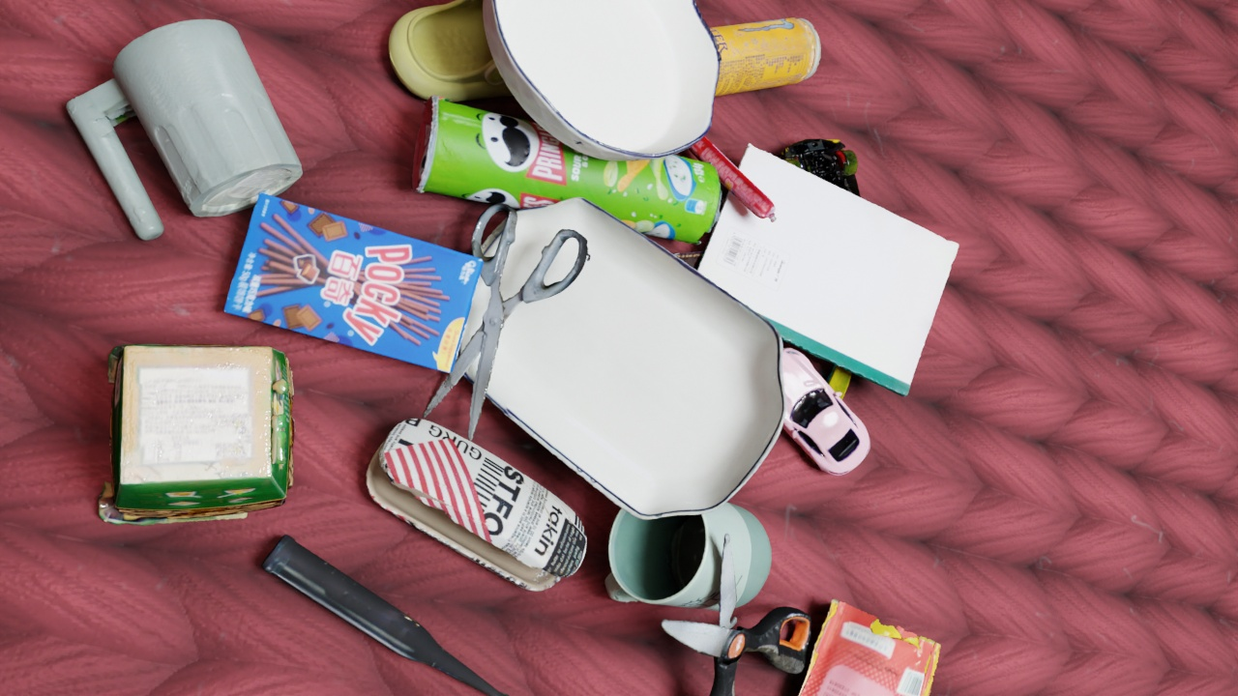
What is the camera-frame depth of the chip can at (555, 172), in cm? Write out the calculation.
Edges: (417, 143), (723, 201)
Real size across the view ≈ 24.3 cm
Size in the image = √((723 - 417)² + (201 - 143)²) = 311 px
Focal length ≈ 890 px
Depth = focal length × real size / size in the image = 890 × 24.3 / 311 = 69.5 cm
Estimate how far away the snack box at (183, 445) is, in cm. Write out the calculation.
Edges: (111, 433), (293, 433)
Real size across the view ≈ 11.1 cm
Size in the image = 293 - 111 = 182 px
Depth = focal length × real size / size in the image = 890 × 11.1 / 182 = 54.3 cm
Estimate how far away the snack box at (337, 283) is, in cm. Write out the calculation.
Edges: (241, 251), (466, 318)
Real size across the view ≈ 16.4 cm
Size in the image = √((466 - 241)² + (318 - 251)²) = 235 px
Depth = focal length × real size / size in the image = 890 × 16.4 / 235 = 62.1 cm
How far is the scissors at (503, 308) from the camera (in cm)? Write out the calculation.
Edges: (561, 229), (470, 438)
Real size across the view ≈ 16.6 cm
Size in the image = √((561 - 470)² + (438 - 229)²) = 228 px
Depth = focal length × real size / size in the image = 890 × 16.6 / 228 = 64.8 cm
